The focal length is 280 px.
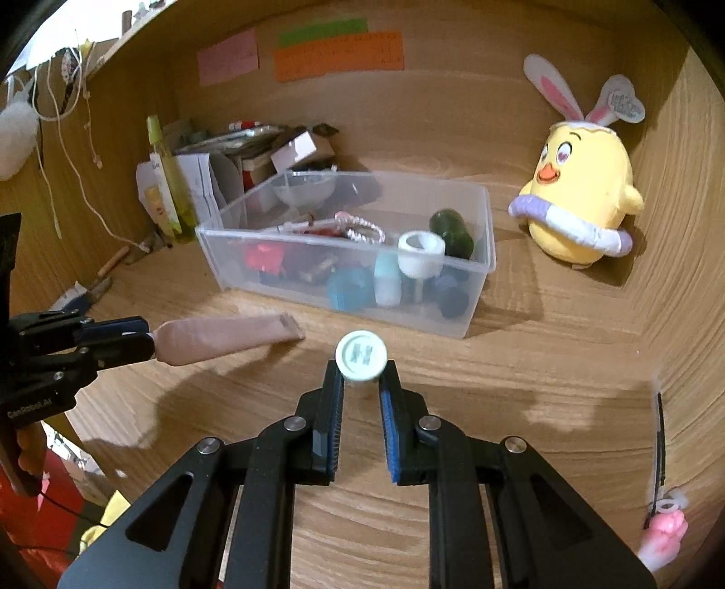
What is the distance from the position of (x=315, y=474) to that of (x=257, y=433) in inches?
4.89

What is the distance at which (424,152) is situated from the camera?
37.3cm

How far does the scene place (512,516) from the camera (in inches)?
1.72

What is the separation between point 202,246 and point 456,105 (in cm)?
37.3

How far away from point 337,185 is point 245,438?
293 mm

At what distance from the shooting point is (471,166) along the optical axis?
36.1 centimetres

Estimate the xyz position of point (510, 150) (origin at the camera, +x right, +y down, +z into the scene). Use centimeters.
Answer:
(22.4, -22.0, 32.1)

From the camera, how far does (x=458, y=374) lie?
0.191 m

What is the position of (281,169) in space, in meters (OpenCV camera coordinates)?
(-0.113, -0.195, 0.372)

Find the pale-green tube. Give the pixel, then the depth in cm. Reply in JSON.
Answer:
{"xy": [360, 354], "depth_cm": 11.3}

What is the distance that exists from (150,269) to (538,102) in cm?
62.2

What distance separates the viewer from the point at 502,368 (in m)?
0.189

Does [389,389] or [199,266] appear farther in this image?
[199,266]

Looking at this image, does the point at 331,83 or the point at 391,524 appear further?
the point at 331,83

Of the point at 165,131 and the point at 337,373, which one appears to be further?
the point at 165,131

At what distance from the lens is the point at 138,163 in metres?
0.364

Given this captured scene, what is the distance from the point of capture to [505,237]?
1.076 ft

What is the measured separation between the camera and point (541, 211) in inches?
9.07
